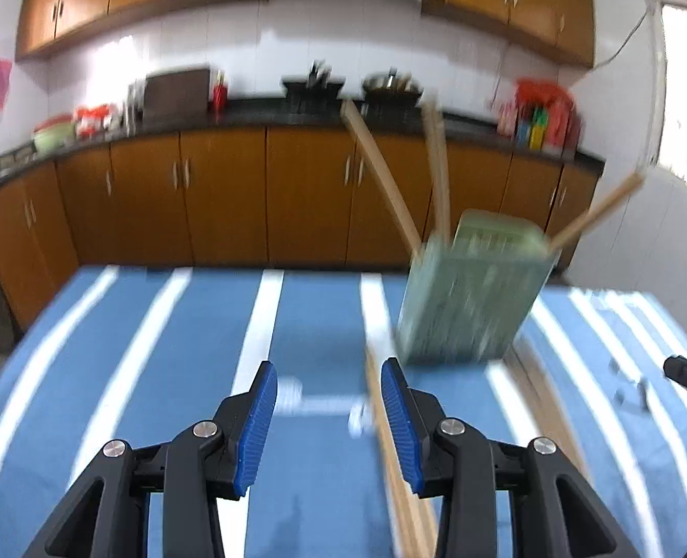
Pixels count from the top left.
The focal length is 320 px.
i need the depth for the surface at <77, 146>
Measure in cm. The depth is 102.6 cm.
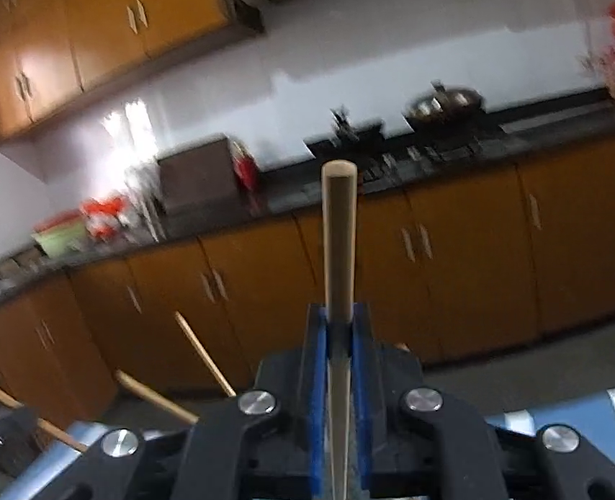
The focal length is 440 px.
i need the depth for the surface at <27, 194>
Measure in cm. The depth is 226.7 cm.
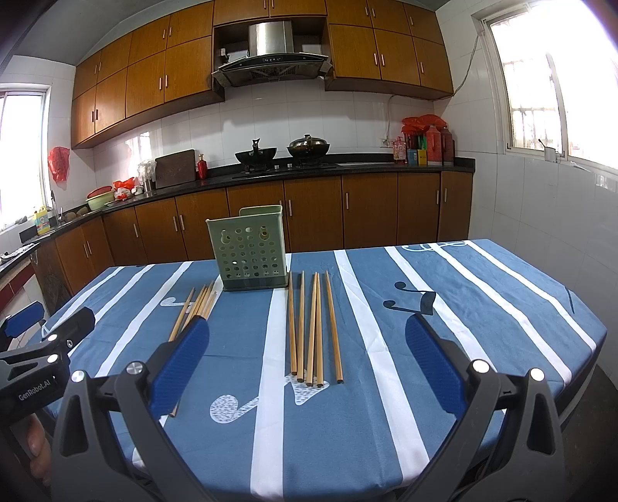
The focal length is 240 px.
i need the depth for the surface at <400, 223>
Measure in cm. The depth is 167.0 cm.
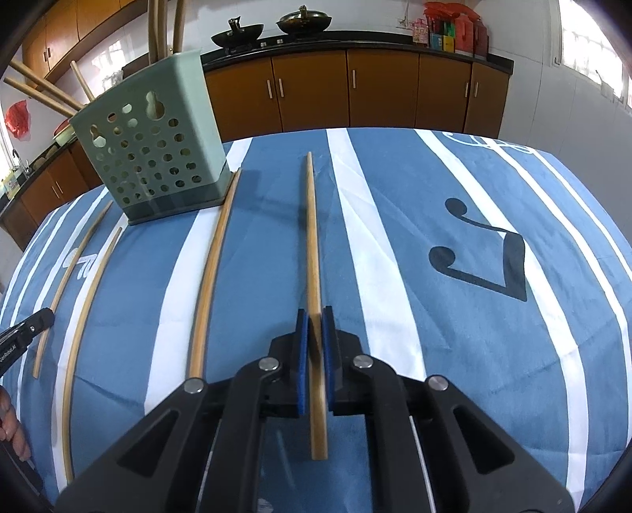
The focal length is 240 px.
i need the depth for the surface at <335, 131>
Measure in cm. The depth is 30.2 cm.
